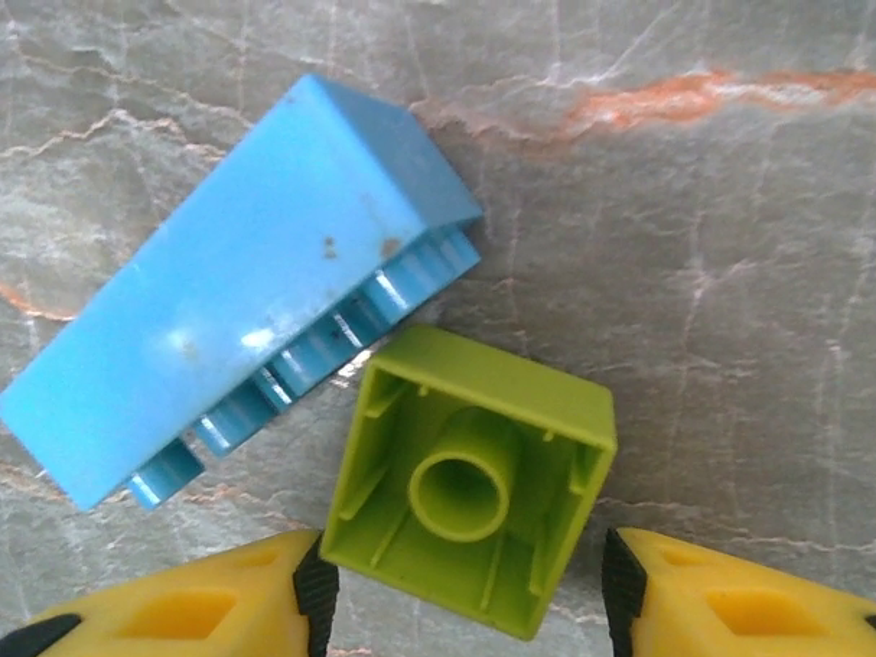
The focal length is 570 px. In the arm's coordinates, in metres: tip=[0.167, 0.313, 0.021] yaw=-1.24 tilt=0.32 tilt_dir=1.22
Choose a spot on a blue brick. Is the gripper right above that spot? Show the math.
Blue brick: pixel (322, 231)
Where the gripper would land: (470, 554)
Gap right in the picture ≈ -0.011 m
Gap up in the picture ≈ 0.054 m
Picture right, in the arm's axes = (cos(yaw), sin(yaw)) = (cos(-1.24), sin(-1.24)) = (0.325, -0.946)
Picture up, in the arm's axes = (-sin(yaw), cos(yaw)) = (0.946, 0.325)
Move = gap right × picture right + gap up × picture up = -0.011 × (0.325, -0.946) + 0.054 × (0.946, 0.325) = (0.048, 0.028) m
Goal = tip + move = (0.167, 0.313) + (0.048, 0.028) = (0.215, 0.341) m
Length of the move = √(0.048² + 0.028²) = 0.056 m
Lined up (within 0.02 m)? 0.056 ≥ 0.02, so no
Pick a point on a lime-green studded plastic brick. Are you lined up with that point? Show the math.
Lime-green studded plastic brick: pixel (482, 448)
Where the gripper would land: (470, 554)
Gap right in the picture ≈ 0.006 m
Gap up in the picture ≈ 0.026 m
Picture right, in the arm's axes = (cos(yaw), sin(yaw)) = (cos(-1.24), sin(-1.24)) = (0.325, -0.946)
Picture up, in the arm's axes = (-sin(yaw), cos(yaw)) = (0.946, 0.325)
Move = gap right × picture right + gap up × picture up = 0.006 × (0.325, -0.946) + 0.026 × (0.946, 0.325) = (0.027, 0.003) m
Goal = tip + move = (0.167, 0.313) + (0.027, 0.003) = (0.194, 0.316) m
Length of the move = √(0.027² + 0.003²) = 0.027 m
Lined up (within 0.02 m)? 0.027 ≥ 0.02, so no
